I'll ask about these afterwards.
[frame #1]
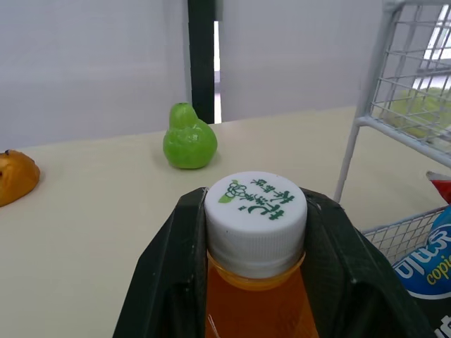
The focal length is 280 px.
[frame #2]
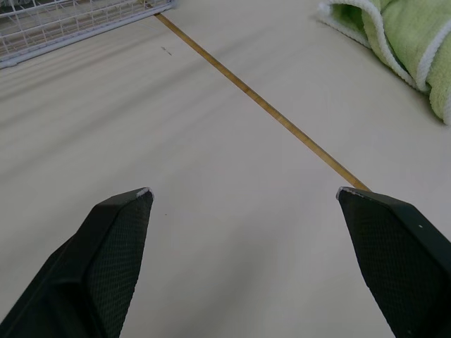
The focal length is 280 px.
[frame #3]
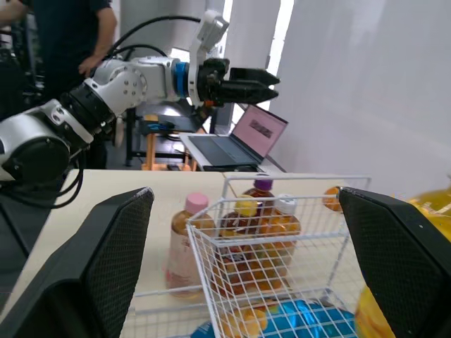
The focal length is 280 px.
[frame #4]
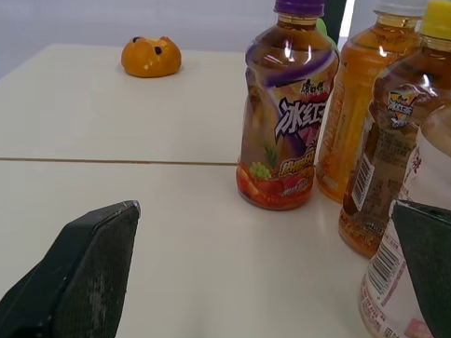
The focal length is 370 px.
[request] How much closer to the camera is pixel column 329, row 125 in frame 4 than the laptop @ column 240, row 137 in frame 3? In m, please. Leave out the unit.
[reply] 1.030
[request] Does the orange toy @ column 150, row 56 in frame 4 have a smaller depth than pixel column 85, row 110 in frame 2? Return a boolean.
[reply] false
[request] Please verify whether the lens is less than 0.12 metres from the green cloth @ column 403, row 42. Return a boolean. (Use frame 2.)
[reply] false
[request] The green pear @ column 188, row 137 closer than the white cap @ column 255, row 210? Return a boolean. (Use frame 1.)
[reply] false
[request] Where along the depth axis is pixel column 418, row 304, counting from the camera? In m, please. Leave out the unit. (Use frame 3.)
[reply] 0.064
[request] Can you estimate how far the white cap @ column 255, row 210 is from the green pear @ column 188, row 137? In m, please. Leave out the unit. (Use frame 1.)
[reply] 0.295
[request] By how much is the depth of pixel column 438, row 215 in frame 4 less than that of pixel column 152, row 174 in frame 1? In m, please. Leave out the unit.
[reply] 0.291
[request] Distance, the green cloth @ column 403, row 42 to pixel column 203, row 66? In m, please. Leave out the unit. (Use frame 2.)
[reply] 0.212
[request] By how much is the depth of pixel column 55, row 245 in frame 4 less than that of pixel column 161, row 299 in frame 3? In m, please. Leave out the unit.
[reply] 0.317
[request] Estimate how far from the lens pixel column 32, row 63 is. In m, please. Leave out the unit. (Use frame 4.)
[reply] 0.547
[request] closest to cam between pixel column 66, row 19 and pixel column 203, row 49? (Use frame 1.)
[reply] pixel column 66, row 19
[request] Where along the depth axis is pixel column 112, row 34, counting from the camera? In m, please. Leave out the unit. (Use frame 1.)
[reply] 0.518
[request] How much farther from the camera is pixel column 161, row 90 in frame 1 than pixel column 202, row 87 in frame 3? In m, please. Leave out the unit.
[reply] 0.233
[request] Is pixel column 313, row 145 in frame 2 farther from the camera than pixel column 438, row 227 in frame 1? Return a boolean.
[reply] true
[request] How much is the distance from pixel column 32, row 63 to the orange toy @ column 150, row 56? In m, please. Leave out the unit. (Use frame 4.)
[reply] 0.186
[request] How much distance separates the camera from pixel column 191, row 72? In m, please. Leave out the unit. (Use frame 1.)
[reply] 0.596
